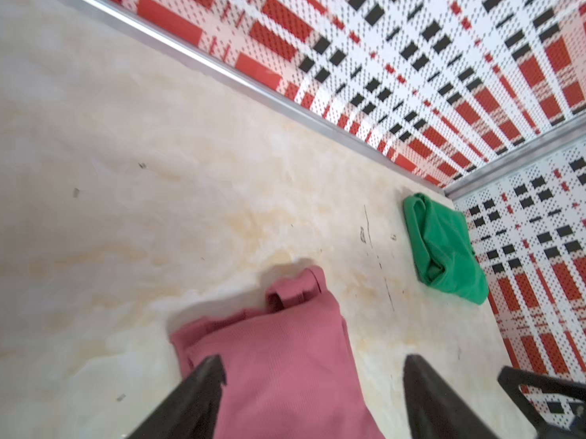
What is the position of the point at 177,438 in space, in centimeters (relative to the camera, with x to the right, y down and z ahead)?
(-2.9, 5.1, 6.8)

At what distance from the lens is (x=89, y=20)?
0.253m

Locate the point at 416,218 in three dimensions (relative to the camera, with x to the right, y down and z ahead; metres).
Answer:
(0.213, -0.001, 0.442)

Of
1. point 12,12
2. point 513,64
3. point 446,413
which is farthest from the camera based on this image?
point 513,64

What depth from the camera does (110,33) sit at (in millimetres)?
259

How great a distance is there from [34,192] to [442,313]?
48.5 cm

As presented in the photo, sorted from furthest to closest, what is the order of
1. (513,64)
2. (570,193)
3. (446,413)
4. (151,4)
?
(570,193) → (513,64) → (151,4) → (446,413)

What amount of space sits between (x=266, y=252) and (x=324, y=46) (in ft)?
0.934

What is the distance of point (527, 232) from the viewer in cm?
54.9

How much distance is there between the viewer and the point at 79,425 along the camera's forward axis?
0.495ft

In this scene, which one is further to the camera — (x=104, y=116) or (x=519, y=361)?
(x=519, y=361)

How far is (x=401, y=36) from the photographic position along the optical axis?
1.177 feet

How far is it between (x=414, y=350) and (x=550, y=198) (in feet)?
1.570

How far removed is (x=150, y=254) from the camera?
0.204m

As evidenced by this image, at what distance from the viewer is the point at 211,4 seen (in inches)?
12.46

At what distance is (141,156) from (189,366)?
0.522ft

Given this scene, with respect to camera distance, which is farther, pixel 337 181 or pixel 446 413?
pixel 337 181

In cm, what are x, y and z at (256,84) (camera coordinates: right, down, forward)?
(-5.0, -18.0, 38.3)

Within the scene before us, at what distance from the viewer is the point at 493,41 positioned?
14.31 inches

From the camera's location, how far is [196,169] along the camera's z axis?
0.835 feet

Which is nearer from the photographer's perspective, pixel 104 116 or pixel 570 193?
pixel 104 116
